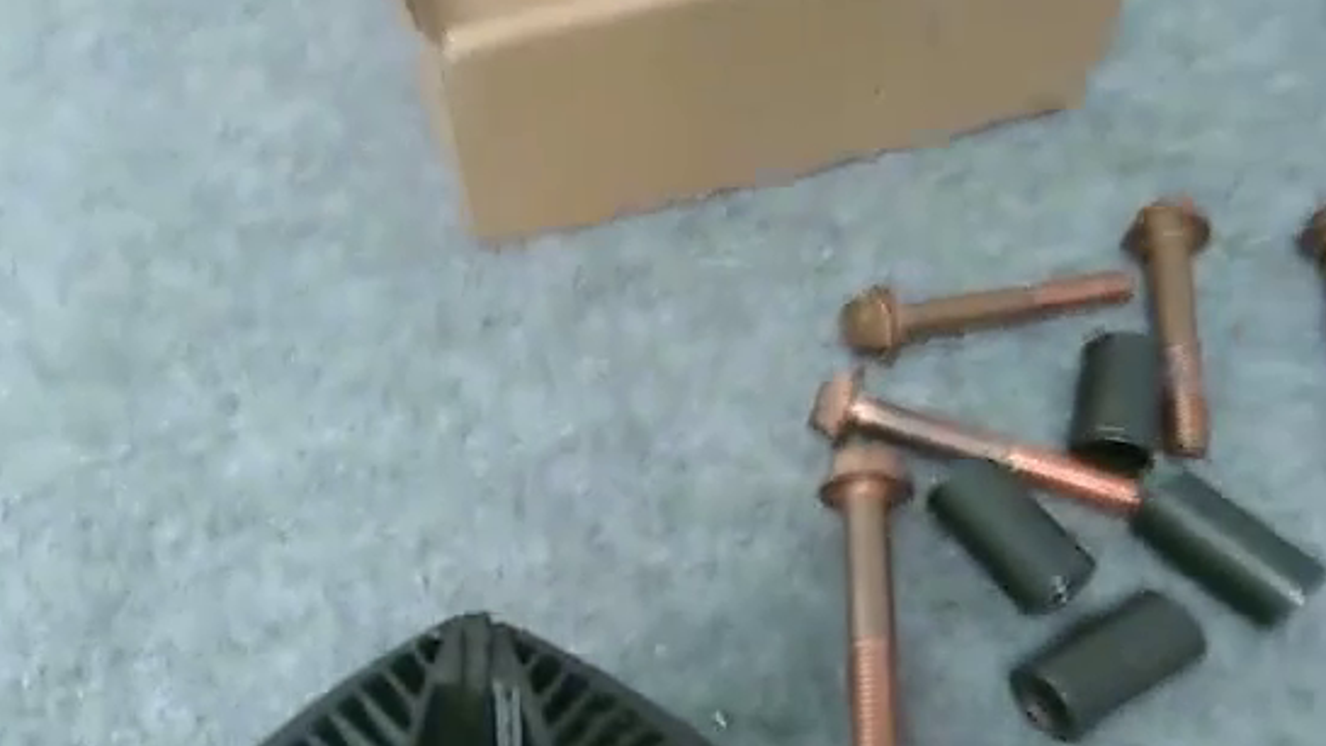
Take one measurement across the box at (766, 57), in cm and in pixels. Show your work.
Actual size ≈ 18.8 cm
Edges: (421, 57), (1101, 57)
Size in pixels = 1101 - 421 = 680 px
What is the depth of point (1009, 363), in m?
0.280
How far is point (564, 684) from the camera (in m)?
0.118
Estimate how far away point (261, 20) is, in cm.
39.4
